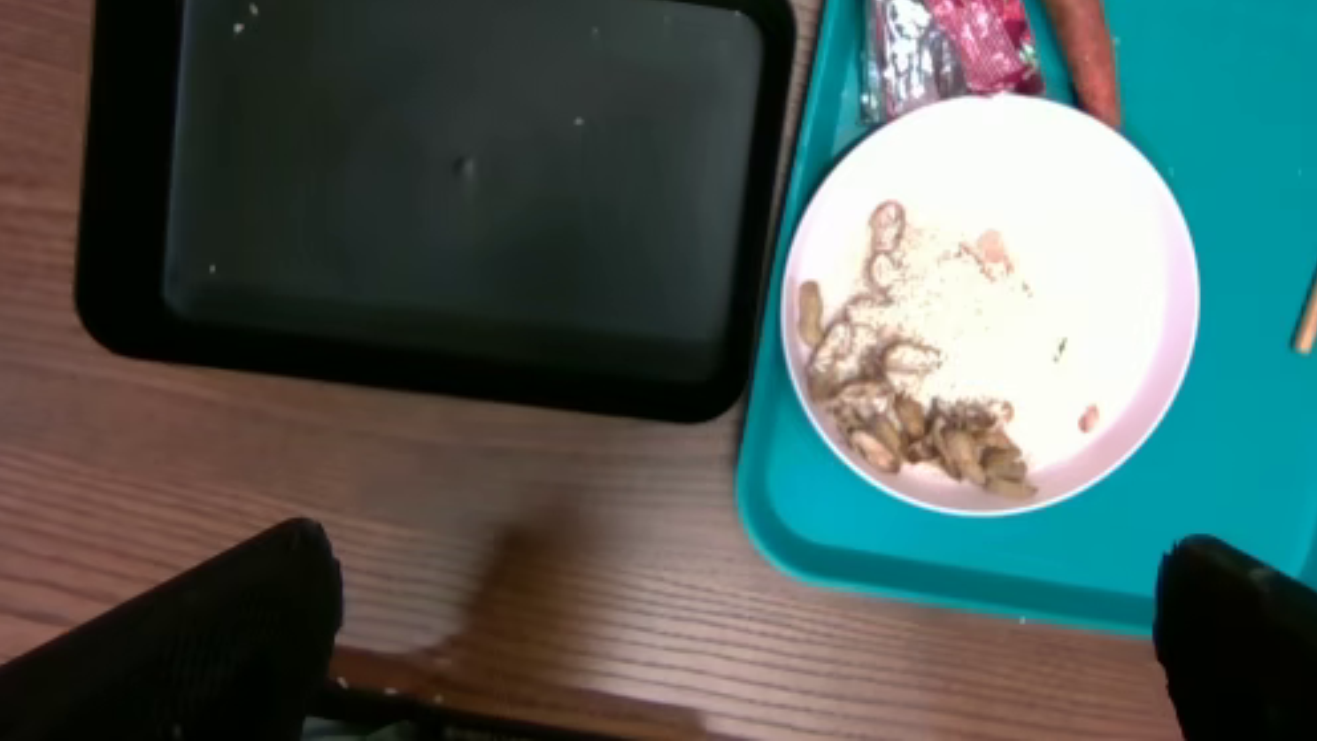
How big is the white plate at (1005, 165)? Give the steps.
True size ≈ 18.6 cm
Edges: (781, 305), (1196, 305)
Size in pixels = 1196 − 781 = 415 px
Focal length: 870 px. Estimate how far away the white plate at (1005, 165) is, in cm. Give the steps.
Depth = focal length × true size ÷ size in pixels = 870 × 18.6 ÷ 415 = 39.0 cm
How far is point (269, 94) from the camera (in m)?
0.370
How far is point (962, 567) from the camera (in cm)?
41.2
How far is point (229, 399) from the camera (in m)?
0.381
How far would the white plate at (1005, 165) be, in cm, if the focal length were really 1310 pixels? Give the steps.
Depth = focal length × true size ÷ size in pixels = 1310 × 18.6 ÷ 415 = 58.7 cm
